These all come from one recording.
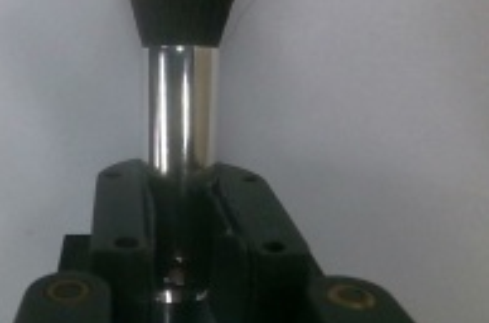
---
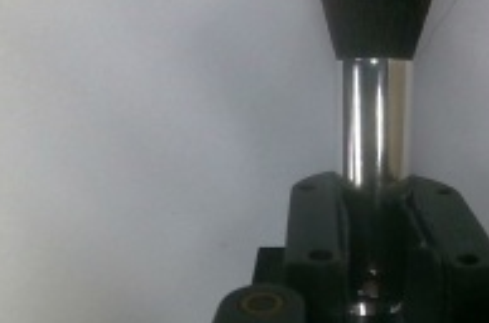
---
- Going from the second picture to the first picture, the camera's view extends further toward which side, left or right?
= right
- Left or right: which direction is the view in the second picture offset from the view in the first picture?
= left
